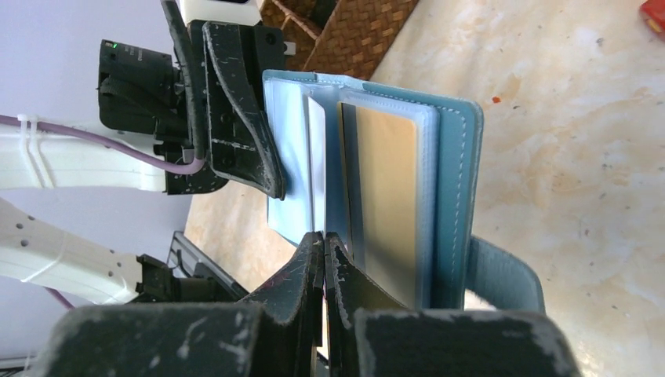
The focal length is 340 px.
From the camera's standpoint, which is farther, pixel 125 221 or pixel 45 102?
pixel 125 221

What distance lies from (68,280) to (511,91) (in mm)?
507

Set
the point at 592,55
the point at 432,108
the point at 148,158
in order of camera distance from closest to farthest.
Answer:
the point at 432,108 → the point at 592,55 → the point at 148,158

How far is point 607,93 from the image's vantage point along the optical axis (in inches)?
8.23

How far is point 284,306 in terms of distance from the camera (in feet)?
0.23

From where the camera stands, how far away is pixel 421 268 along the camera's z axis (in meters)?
0.12

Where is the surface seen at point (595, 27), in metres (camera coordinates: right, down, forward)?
(0.173, -0.107, 0.221)

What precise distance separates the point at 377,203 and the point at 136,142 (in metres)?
0.27

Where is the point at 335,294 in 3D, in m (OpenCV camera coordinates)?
(0.001, 0.025, 0.080)

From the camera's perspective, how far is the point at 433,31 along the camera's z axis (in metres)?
0.33

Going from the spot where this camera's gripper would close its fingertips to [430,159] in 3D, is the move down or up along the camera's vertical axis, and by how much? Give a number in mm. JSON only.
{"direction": "up", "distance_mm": 31}

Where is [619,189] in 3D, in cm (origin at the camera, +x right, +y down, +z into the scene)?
(16.8, -0.1, 19.6)

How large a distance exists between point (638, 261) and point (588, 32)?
0.15 m

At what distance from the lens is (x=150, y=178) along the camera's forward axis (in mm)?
332

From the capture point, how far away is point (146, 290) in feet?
1.54

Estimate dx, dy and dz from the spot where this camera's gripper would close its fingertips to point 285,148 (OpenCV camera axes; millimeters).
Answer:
(-22, -44, 37)

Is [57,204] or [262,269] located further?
[57,204]

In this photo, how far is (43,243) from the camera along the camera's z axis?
1.217 ft

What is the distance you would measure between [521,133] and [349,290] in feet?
0.72

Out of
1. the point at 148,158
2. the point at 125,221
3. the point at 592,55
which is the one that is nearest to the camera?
the point at 592,55

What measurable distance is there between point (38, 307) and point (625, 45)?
0.96 m

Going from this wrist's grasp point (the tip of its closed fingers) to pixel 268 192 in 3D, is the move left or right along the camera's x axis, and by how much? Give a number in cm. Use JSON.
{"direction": "left", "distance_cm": 3.3}

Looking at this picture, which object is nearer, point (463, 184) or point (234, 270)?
point (463, 184)

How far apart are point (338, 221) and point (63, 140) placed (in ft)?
0.93

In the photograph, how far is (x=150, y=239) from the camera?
797 mm

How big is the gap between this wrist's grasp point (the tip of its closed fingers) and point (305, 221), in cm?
3.4

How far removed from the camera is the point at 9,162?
0.923 ft
